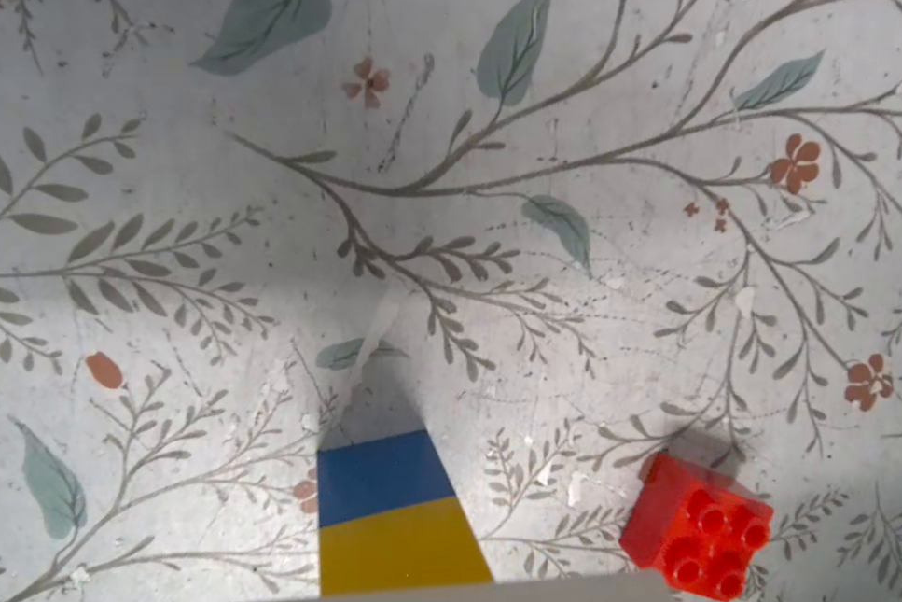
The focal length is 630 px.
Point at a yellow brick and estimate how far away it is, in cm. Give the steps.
Position in the image: (398, 549)
Endpoints: (320, 552), (475, 539)
Apparent span = sqrt((475 - 320)^2 + (552 - 539)^2) = 156 px
Real span: about 3.3 cm
Depth = focal length * real span / apparent span = 630 * 3.3 / 156 = 13.3 cm
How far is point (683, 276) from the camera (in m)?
0.184
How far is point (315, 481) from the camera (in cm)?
17.5
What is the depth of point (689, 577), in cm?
18.4
